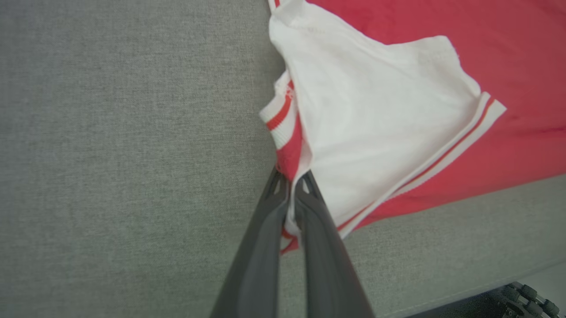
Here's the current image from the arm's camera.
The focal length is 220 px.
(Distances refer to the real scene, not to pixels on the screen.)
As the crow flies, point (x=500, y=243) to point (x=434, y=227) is 64 mm.
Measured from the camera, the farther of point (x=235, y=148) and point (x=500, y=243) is point (x=500, y=243).
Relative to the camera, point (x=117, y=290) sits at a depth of 114 mm.
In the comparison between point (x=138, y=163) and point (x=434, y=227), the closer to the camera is point (x=138, y=163).
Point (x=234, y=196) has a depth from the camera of 129 mm.
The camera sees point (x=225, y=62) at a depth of 139 mm.
